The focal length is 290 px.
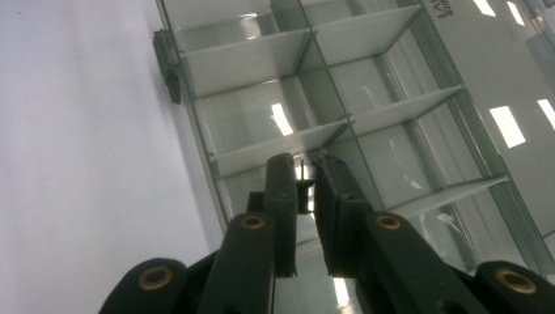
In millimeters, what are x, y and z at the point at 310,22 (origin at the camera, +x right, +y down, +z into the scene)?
(22, -88, 185)

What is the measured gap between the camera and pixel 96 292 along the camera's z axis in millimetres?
134

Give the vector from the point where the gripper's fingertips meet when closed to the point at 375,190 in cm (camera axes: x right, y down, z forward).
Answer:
(3.4, 0.8, 1.3)

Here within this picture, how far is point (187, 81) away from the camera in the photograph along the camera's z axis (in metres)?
0.126

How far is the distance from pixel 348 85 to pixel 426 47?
0.046 meters

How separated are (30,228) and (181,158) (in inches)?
3.04

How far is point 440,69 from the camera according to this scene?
0.150 metres

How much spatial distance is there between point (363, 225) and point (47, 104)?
17.3 centimetres

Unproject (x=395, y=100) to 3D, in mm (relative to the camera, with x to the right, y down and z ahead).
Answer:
(75, -36, 179)

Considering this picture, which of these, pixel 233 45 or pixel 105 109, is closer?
pixel 233 45

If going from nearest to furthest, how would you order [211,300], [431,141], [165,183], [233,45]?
[211,300], [233,45], [165,183], [431,141]

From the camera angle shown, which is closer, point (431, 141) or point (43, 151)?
point (43, 151)

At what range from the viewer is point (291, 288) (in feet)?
0.474

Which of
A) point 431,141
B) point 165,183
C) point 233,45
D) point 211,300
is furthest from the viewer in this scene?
point 431,141

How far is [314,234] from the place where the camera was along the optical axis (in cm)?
15.1

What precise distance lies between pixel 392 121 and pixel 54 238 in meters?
0.184

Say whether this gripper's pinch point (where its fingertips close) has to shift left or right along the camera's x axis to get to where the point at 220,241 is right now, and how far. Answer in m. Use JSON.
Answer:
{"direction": "left", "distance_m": 0.038}

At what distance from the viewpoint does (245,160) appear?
0.131 metres

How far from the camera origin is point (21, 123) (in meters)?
0.148

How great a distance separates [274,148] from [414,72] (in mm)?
119

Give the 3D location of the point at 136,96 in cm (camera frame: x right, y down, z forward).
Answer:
(-7.9, -3.4, 16.0)

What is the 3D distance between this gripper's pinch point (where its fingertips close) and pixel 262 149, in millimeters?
21

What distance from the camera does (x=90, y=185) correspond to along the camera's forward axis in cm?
14.5

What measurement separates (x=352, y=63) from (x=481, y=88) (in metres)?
0.093

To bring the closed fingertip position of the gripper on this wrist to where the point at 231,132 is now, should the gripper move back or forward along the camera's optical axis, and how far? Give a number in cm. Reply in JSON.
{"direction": "forward", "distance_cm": 4.8}

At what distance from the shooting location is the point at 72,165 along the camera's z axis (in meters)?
0.146

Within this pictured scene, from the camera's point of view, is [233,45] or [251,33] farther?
[251,33]
